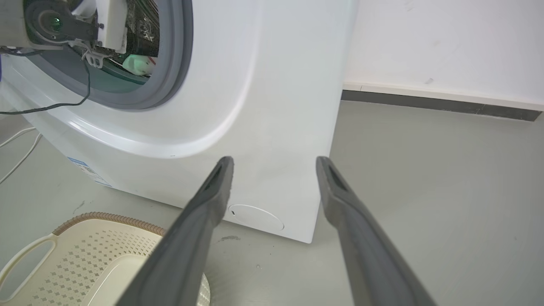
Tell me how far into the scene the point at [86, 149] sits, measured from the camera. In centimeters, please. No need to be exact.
42 cm
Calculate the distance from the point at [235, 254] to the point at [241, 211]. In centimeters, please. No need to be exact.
12 cm
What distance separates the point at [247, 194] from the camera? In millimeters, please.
351 mm
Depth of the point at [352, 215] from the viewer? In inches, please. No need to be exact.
3 in
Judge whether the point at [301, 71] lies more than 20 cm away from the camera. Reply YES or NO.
NO
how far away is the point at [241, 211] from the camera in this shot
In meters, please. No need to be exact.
0.41 m
